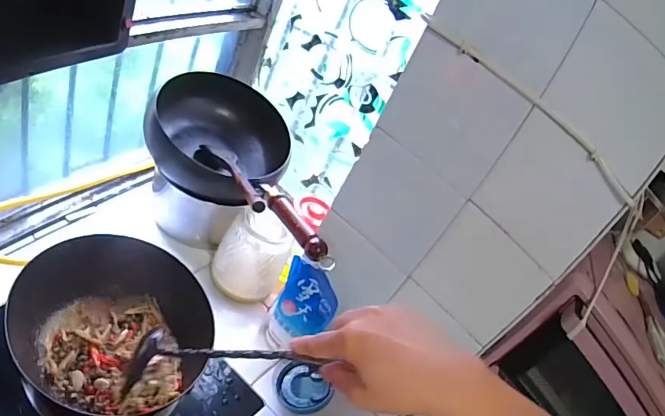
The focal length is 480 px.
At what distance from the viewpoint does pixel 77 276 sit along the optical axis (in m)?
0.56

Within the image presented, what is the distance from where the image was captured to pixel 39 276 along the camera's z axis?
0.51 meters

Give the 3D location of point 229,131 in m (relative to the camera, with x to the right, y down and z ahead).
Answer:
(-0.192, -0.148, 0.907)

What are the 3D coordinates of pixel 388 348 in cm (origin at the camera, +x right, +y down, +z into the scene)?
(4.1, 9.3, 32.2)

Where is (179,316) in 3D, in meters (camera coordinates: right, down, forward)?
(-0.206, 0.147, 0.616)

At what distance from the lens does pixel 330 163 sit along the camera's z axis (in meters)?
1.01

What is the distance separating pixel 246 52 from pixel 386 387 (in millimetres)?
828

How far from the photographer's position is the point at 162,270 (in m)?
0.61

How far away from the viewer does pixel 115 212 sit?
84.2 centimetres

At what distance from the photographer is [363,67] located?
87.7 cm

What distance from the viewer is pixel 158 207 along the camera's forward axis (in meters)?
0.90

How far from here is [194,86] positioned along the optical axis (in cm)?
87.0

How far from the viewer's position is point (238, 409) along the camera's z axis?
2.010 feet
